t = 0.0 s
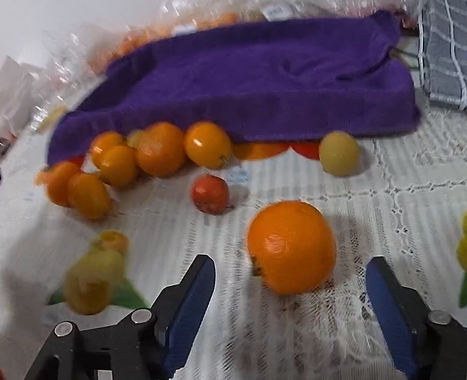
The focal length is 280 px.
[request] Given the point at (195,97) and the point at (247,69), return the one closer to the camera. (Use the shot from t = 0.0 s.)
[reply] the point at (195,97)
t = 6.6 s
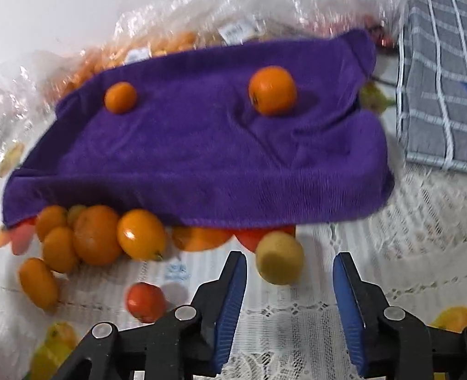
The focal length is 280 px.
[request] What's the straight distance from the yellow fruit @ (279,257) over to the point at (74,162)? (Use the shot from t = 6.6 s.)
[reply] 25.1 cm
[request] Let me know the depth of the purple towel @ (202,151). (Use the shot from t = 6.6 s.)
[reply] 23.0 cm
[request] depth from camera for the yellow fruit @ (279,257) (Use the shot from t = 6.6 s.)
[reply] 14.0 cm
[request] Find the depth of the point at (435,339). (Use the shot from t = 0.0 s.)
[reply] 5.5 cm
